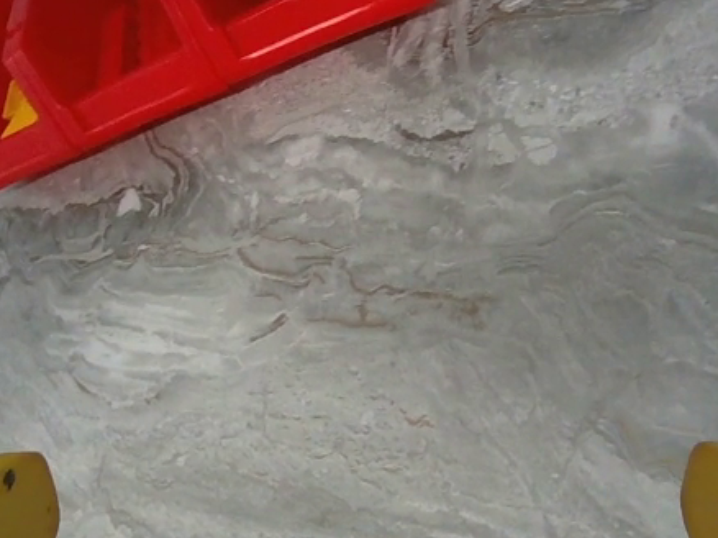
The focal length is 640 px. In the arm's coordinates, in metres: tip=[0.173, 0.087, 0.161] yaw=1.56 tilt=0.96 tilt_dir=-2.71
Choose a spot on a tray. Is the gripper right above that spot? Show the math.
Tray: pixel (312, 23)
Spot straight below the gripper: (608, 487)
Error right in the picture: about -0.093 m
Error up in the picture: about 0.206 m
Picture right, in the arm's axes = (cos(yaw), sin(yaw)) = (cos(1.56), sin(1.56)) = (0.011, 1.000)
Picture up, in the arm's axes = (-sin(yaw), cos(yaw)) = (-1.000, 0.011)
Move = error right * picture right + error up * picture up = -0.093 * (0.011, 1.000) + 0.206 * (-1.000, 0.011) = (-0.207, -0.091) m
Target = tip + move = (0.173, 0.087) + (-0.207, -0.091) = (-0.034, -0.004) m
Distance to move = sqrt((-0.207)^2 + (-0.091)^2) = 0.226 m
Lined up (within 0.02 m)? 0.226 >= 0.02, so no
